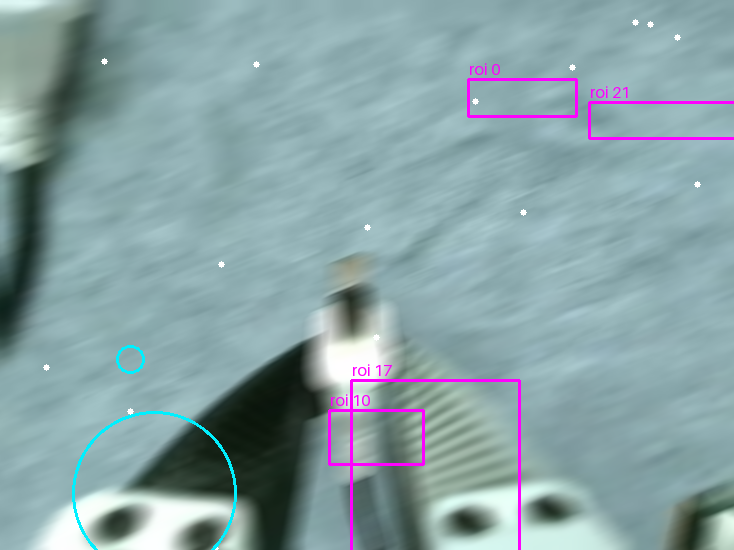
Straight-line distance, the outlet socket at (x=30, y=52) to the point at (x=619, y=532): 8.0 inches.
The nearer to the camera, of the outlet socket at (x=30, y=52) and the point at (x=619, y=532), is the outlet socket at (x=30, y=52).
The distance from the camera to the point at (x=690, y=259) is 4.9 inches.
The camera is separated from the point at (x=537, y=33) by 4.1 inches.
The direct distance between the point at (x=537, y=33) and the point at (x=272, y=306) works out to 3.4 inches.
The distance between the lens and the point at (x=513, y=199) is 4.7 inches.
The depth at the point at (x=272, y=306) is 5.3 inches.
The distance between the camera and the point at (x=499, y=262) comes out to 5.0 inches.
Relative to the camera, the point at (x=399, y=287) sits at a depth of 5.1 inches.
